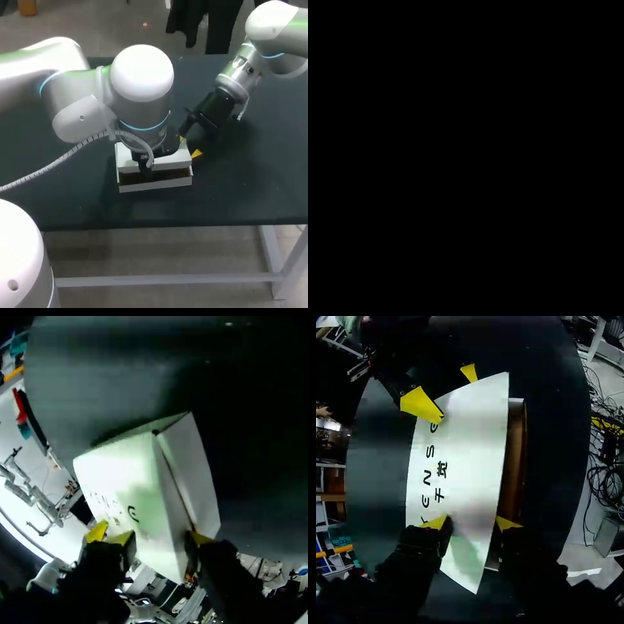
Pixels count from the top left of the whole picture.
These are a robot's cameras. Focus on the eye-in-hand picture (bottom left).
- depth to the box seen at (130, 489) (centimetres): 10
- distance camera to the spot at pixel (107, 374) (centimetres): 10
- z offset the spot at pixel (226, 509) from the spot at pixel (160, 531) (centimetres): 3
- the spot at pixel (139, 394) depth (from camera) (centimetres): 10
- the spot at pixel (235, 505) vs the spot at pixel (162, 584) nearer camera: spot at pixel (235, 505)
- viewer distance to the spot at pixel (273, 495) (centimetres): 8
